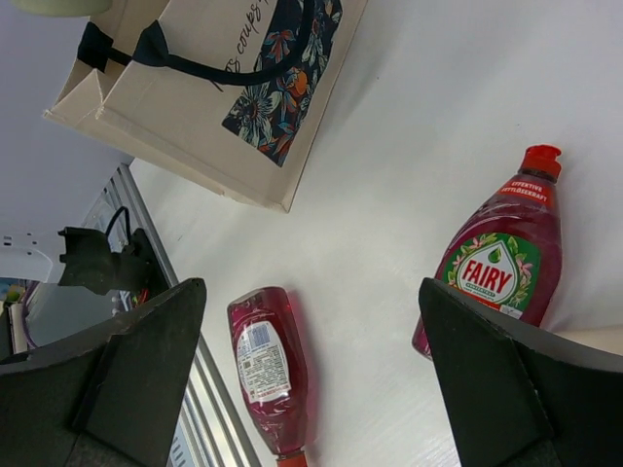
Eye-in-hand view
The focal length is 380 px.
How much do the fingers need to go left or right to get in line with the bag near <189, 109>?

117 mm left.

What's the depth to the dark red bottle near <265, 335>?

Approx. 427 mm.

The bag near <189, 109>: how far in front of the fingers, along the direction the hand points?

Approx. 244 mm.

State the lateral offset of the dark red bottle near <265, 335> with respect to the gripper tips.

54 mm left.

